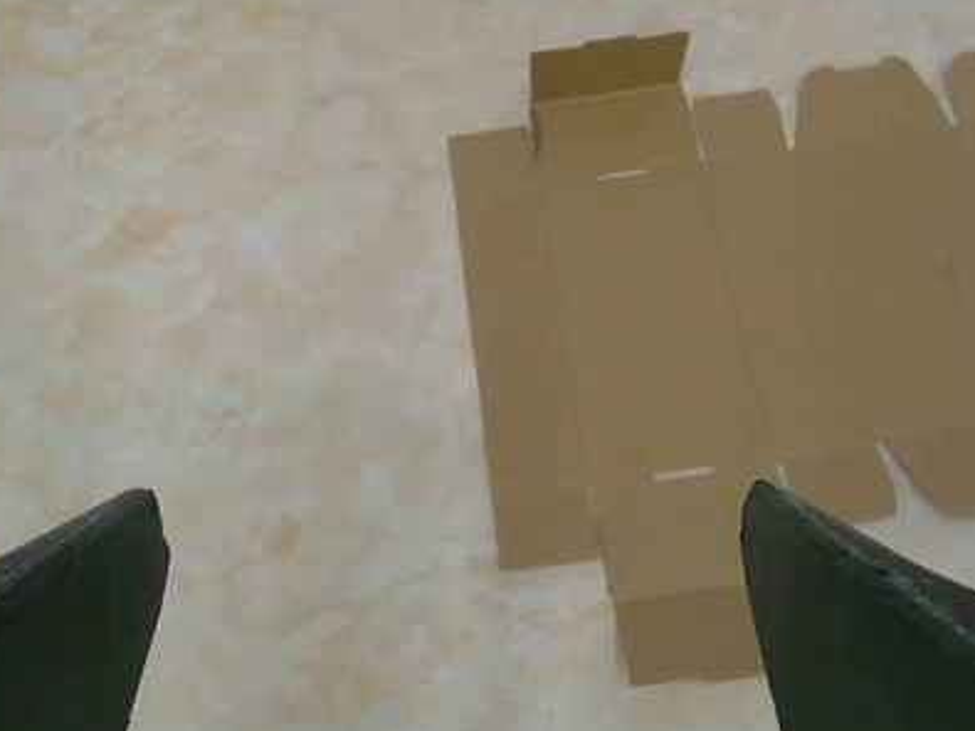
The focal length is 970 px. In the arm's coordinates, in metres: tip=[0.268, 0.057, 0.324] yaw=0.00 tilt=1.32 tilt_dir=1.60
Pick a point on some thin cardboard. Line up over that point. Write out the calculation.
Thin cardboard: at (717, 307)
Where the gripper would land: (544, 721)
Offset right in the image ≈ 0.096 m
Offset up in the image ≈ 0.202 m
Image right, in the arm's axes = (cos(yaw), sin(yaw)) = (cos(0.00), sin(0.00)) = (1.000, 0.000)
Image up, in the arm's axes = (-sin(yaw), cos(yaw)) = (0.000, 1.000)
Move = offset right · image right + offset up · image up = 0.096 · (1.000, 0.000) + 0.202 · (0.000, 1.000) = (0.096, 0.202) m
Goal = tip + move = (0.268, 0.057) + (0.096, 0.202) = (0.364, 0.259) m
Length of the move = √(0.096² + 0.202²) = 0.224 m
Lined up before moving (within 0.02 m)? 0.224 ≥ 0.02, so no
